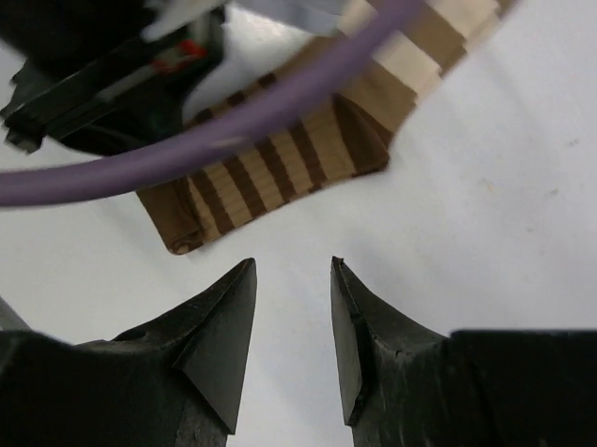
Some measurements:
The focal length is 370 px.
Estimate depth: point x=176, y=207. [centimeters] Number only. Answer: 25.0
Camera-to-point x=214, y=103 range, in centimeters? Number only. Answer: 24.9
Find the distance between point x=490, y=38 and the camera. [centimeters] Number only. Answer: 23.6
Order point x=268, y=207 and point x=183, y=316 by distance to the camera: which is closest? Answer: point x=183, y=316
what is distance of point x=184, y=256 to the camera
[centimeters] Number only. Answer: 26.9
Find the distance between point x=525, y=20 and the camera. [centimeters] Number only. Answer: 23.3
